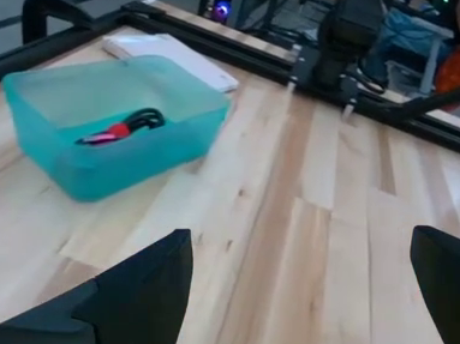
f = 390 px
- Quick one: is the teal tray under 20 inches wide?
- yep
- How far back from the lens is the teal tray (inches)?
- 16 inches
